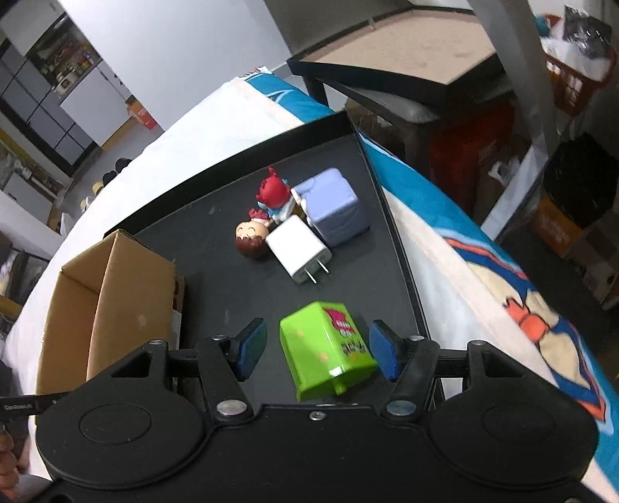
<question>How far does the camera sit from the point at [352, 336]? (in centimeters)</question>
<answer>17.0 cm</answer>
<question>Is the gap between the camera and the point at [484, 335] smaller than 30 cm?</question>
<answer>yes</answer>
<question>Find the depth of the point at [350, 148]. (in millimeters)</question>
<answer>294 mm</answer>
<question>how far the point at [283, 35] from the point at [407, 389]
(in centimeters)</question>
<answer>71.4 cm</answer>
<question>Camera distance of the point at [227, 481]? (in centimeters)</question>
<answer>3.5 cm</answer>
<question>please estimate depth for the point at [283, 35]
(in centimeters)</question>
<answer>52.2 cm</answer>
